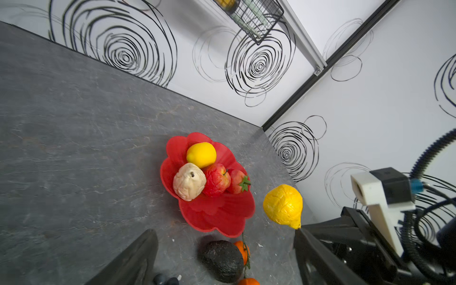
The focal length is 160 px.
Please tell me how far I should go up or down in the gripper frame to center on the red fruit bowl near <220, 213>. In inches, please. down: 8.6
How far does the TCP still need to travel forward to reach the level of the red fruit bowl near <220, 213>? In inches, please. 8.3
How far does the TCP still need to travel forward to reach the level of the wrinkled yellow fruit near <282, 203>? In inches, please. 4.0
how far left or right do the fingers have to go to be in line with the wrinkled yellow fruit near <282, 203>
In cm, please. right: 8.0
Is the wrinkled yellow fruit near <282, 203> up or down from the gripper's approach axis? down
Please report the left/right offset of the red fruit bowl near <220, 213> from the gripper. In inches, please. left: 0.4
